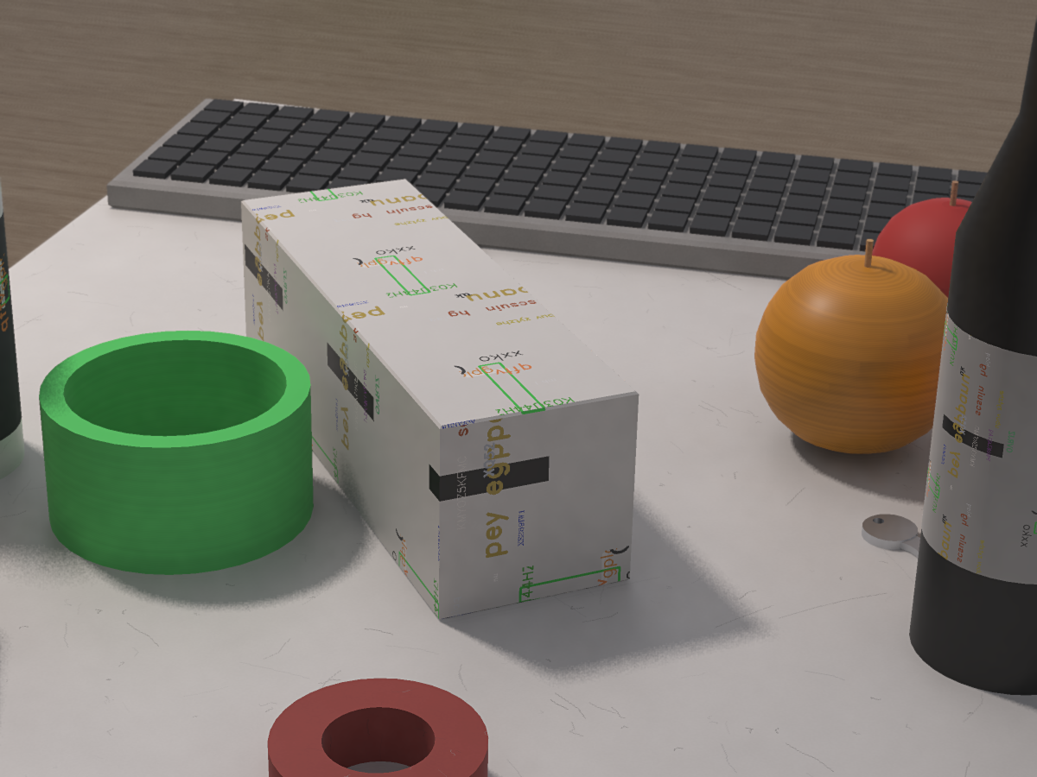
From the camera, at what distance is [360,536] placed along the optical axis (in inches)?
29.64

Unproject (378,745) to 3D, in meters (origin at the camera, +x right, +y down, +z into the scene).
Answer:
(-0.041, 0.104, 0.632)

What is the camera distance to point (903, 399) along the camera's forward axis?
0.779 meters

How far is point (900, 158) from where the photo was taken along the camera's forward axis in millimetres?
2952

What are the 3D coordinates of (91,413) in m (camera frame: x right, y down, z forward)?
(-0.152, 0.009, 0.772)

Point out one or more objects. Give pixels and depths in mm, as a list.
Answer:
- keyboard (542, 186): 1018 mm

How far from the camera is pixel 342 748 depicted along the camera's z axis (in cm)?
62.7

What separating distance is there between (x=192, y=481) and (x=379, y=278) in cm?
11.1

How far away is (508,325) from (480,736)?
0.578ft

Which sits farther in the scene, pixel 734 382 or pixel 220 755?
pixel 734 382

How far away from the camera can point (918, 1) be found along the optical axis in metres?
3.659

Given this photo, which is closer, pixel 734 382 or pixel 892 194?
pixel 734 382

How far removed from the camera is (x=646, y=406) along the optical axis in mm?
849

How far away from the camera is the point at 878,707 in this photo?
66.5 cm

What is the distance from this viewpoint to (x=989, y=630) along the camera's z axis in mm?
665

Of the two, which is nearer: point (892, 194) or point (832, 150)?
point (892, 194)

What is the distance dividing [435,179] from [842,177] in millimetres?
194

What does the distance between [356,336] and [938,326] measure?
211 millimetres
